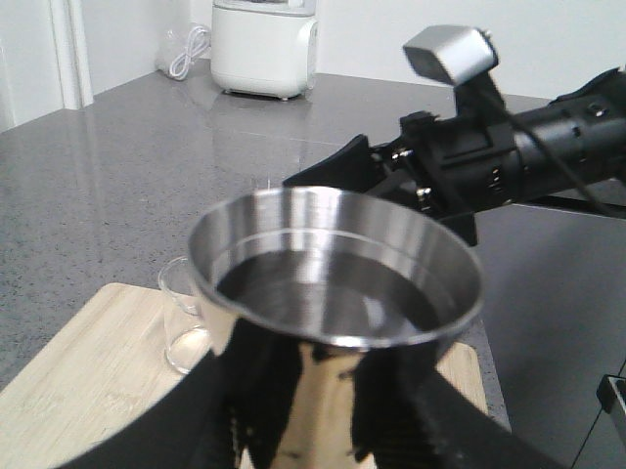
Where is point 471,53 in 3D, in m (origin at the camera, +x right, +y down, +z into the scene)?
(0.086, -0.088, 0.264)

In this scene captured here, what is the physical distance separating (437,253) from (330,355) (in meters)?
0.046

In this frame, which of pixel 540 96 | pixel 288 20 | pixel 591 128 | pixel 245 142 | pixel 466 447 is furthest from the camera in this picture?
pixel 540 96

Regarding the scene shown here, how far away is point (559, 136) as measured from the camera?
0.953 feet

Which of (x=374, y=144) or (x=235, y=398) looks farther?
(x=374, y=144)

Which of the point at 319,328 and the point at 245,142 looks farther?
the point at 245,142

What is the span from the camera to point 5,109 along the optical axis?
0.693m

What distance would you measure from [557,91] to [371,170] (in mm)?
1127

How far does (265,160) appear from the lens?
686 millimetres

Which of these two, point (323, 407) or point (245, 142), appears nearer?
point (323, 407)

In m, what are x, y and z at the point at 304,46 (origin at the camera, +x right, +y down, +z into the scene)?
(-0.017, -0.327, 0.935)

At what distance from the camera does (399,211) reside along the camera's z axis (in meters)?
0.107

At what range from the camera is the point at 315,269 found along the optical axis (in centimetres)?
11.3

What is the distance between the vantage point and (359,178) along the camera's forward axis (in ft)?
1.150

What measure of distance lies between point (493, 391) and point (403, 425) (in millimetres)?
289

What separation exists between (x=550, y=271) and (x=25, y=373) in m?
0.788

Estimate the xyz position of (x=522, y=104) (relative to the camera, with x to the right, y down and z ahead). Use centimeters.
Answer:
(51.0, -27.1, 118.5)

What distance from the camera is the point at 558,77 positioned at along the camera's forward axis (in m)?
1.252

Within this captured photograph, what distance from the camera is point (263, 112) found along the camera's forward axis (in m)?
0.903

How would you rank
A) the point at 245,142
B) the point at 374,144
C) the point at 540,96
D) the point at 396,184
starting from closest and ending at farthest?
the point at 396,184 < the point at 245,142 < the point at 374,144 < the point at 540,96

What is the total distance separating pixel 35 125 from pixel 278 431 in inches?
30.61

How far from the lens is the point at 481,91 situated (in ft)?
0.954

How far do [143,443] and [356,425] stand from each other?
32mm
